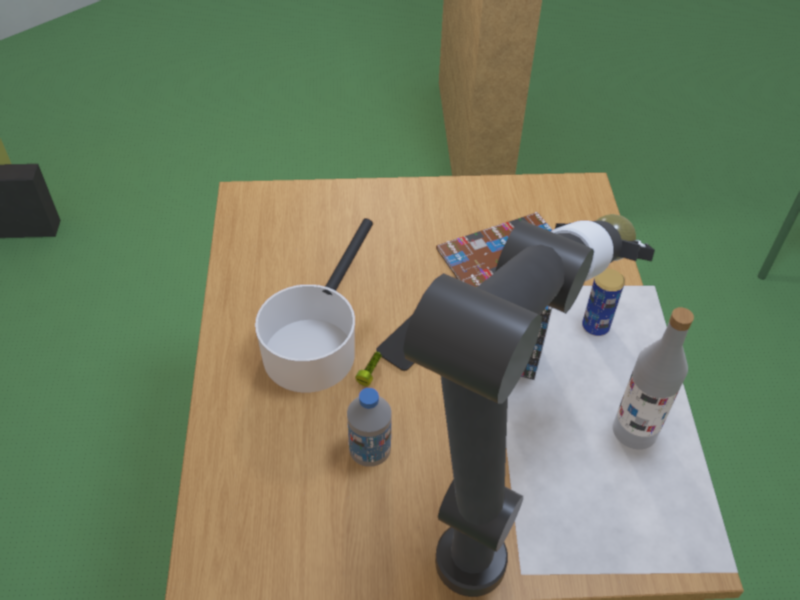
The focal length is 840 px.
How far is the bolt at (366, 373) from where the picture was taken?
1.45m
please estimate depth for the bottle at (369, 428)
1.29m
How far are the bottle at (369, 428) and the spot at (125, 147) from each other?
2.31m
